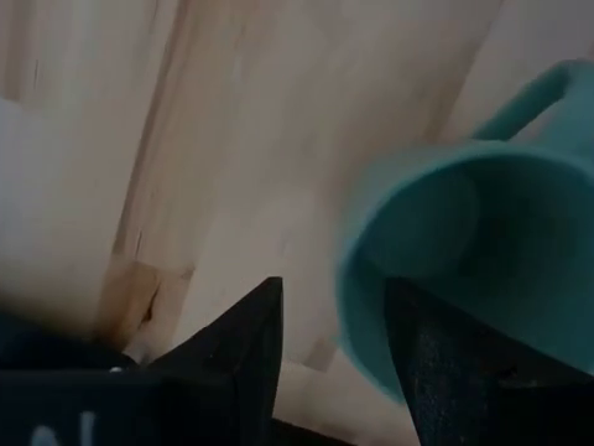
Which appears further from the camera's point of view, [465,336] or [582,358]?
[582,358]

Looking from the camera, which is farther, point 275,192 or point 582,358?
point 275,192

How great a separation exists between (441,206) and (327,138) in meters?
0.064

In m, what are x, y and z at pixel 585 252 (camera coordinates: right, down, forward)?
(0.087, 0.009, 0.119)

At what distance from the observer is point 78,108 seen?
19.4cm

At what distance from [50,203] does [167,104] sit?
8.0 centimetres

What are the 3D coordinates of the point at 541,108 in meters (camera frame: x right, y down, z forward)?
(0.107, -0.050, 0.172)

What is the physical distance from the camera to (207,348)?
65 mm

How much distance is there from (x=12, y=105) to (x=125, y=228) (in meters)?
0.078

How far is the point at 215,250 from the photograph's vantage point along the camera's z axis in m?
0.203

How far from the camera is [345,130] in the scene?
0.611ft

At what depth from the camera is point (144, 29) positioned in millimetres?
186

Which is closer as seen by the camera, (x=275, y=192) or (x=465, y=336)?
(x=465, y=336)

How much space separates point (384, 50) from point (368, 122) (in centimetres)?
3.2

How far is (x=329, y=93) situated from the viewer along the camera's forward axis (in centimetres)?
18.4

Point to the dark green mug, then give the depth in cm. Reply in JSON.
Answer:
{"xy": [498, 223], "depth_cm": 17.5}

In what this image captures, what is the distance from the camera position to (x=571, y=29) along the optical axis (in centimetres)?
17.4

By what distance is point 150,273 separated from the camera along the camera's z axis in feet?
0.684
